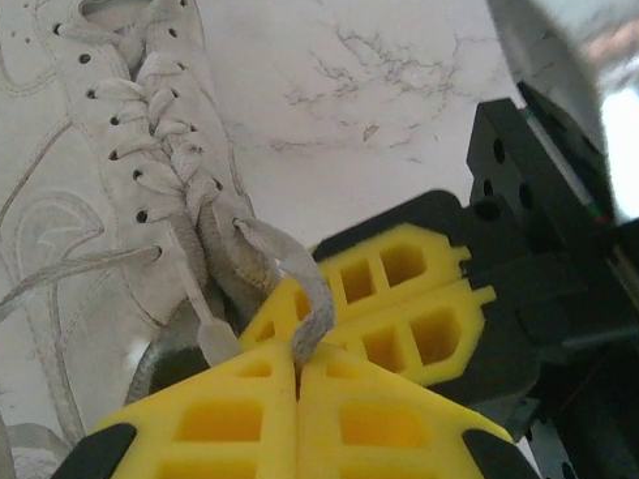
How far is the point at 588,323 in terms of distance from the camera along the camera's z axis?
0.098 m

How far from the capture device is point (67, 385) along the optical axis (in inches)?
5.45

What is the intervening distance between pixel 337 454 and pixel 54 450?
182 millimetres

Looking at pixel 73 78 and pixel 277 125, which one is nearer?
pixel 73 78

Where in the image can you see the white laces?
[159,153]

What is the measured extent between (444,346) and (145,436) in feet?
0.221

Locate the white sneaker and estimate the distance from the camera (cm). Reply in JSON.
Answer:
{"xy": [76, 99], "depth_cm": 15.7}

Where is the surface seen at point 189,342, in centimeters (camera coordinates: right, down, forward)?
(-3.3, 2.6, 12.9)

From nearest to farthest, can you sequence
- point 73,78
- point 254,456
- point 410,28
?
1. point 254,456
2. point 73,78
3. point 410,28

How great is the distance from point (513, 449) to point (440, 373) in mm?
39

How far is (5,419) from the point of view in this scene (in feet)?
0.628

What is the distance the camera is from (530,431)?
13.8 centimetres

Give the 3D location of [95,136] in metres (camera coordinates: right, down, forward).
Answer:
(-0.069, -0.032, 0.154)

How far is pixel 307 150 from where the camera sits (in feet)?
0.887

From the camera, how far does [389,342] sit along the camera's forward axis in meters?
0.113

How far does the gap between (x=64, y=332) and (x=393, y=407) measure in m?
0.103

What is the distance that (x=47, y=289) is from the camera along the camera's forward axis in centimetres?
14.1

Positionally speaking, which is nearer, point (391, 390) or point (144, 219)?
point (391, 390)

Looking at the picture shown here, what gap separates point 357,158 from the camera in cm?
28.5
